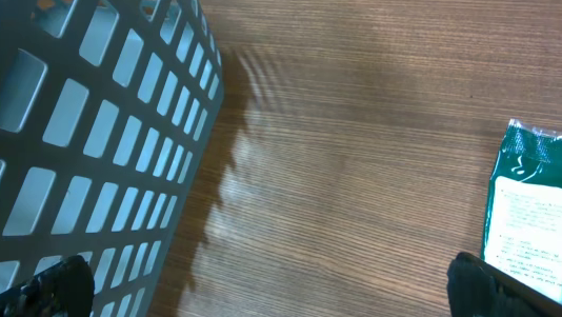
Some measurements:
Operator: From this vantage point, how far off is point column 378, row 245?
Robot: 28.1 centimeters
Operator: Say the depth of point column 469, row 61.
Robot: 30.0 centimeters
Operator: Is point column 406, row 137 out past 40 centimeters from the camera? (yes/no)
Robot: No
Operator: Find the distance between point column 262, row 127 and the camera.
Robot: 32.2 centimeters
